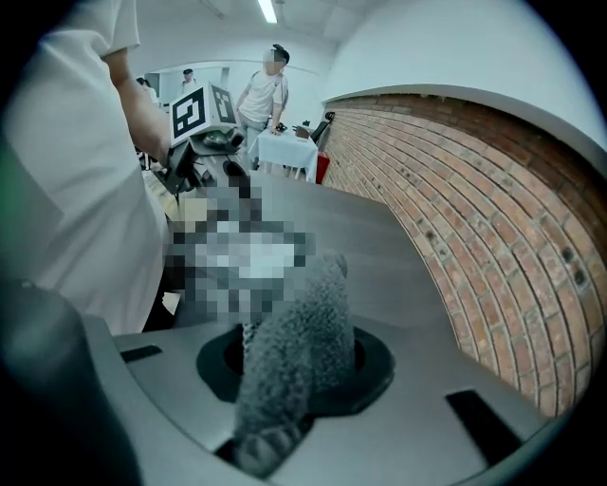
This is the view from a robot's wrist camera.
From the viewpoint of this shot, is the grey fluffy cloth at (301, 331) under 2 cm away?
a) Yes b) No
b)

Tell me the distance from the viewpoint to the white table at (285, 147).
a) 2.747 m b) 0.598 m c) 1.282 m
c)

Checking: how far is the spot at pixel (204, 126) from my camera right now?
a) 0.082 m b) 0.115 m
b)

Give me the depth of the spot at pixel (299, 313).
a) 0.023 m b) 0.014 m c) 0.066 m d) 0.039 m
c)

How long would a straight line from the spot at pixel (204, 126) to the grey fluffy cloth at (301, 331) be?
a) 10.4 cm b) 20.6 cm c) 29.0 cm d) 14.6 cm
b)

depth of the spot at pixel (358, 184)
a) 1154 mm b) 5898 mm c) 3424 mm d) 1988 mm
a)

